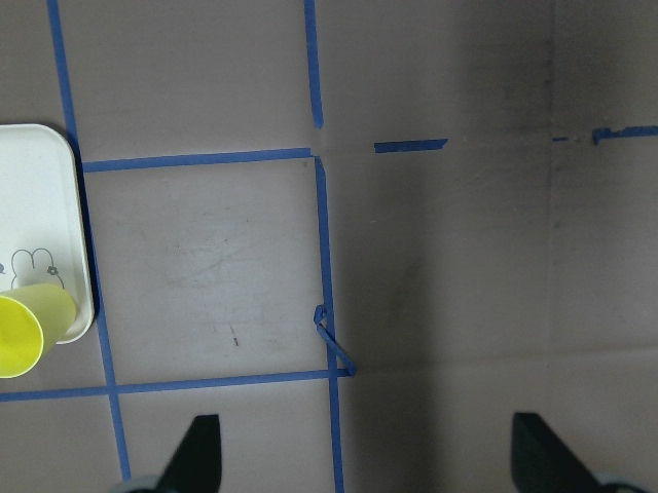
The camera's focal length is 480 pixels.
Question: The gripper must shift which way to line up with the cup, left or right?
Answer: left

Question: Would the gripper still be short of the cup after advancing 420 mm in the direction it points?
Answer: no

